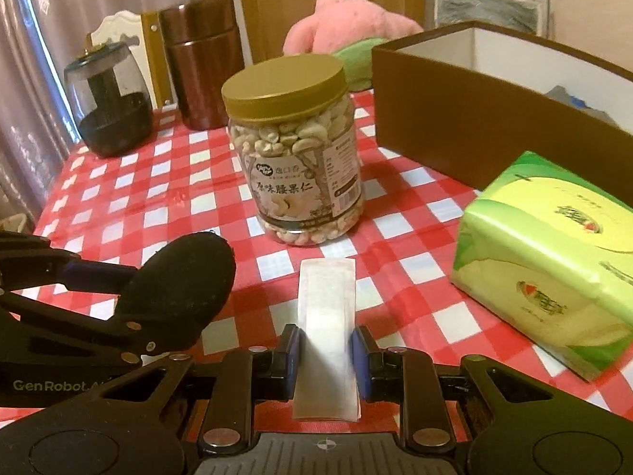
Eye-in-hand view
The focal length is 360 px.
If a depth map placed the brown canister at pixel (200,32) at the distance where the cashew jar really is, would the mapped distance for the brown canister be too low or too high?
Options: too high | too low
Answer: too low
Would the cashew jar need a longer hook than the brown canister to pull it in to the camera?
Options: no | yes
Answer: no
Is the brown canister closer to the image's left edge than to its right edge?
Options: yes | no
Answer: yes
